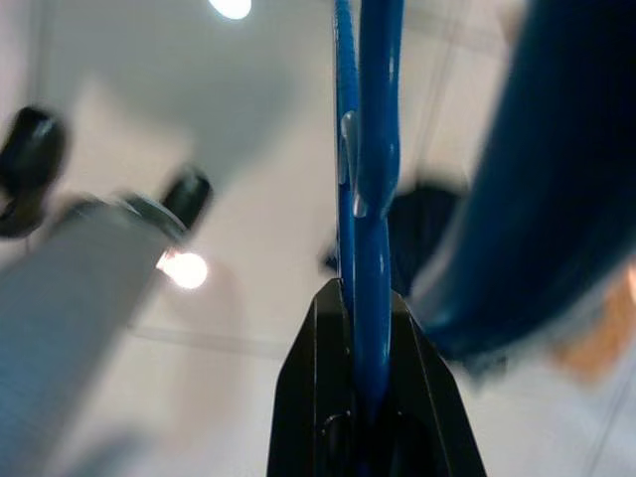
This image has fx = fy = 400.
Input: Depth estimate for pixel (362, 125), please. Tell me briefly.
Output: About 63 mm.
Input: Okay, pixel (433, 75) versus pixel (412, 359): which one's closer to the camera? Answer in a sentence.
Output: Pixel (412, 359) is closest.
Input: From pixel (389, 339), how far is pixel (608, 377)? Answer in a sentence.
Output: The distance is about 1059 mm.
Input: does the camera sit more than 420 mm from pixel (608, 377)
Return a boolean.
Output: True
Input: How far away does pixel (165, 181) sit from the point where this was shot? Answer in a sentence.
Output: I'd estimate 663 mm.
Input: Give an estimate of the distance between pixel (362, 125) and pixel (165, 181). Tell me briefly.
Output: Around 658 mm, point to point.
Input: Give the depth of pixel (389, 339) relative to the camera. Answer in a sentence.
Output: Its depth is about 71 mm.
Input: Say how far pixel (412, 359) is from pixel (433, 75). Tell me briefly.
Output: Just about 699 mm.
